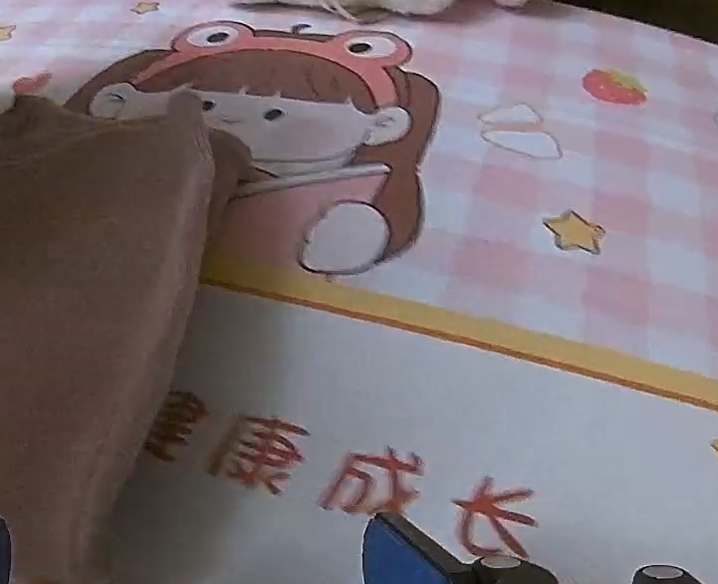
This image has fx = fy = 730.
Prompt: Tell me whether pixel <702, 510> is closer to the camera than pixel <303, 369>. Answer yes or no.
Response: Yes

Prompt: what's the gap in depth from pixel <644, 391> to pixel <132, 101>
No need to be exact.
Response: My estimate is 13 centimeters.

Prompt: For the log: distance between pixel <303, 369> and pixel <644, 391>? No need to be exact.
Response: Around 12 centimeters, point to point.

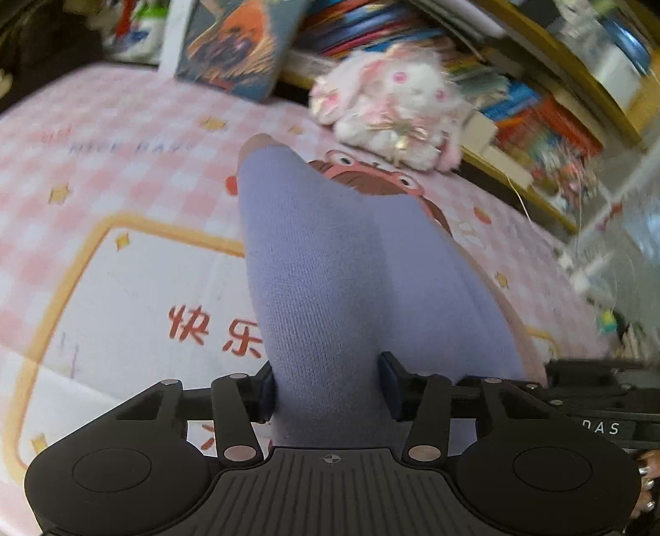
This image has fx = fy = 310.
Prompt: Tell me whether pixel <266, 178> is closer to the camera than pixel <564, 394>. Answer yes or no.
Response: No

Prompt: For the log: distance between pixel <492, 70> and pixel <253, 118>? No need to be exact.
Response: Around 44 centimeters, point to point.

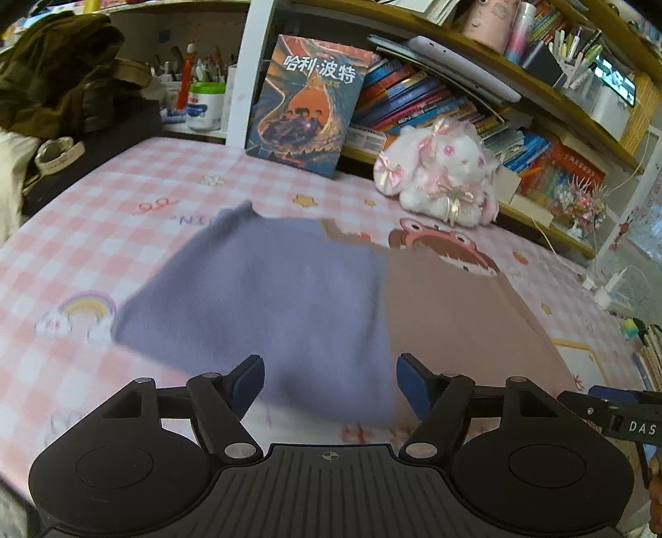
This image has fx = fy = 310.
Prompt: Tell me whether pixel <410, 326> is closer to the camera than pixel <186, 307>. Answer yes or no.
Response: No

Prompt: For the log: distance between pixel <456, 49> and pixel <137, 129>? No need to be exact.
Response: Around 61 centimeters, point to point.

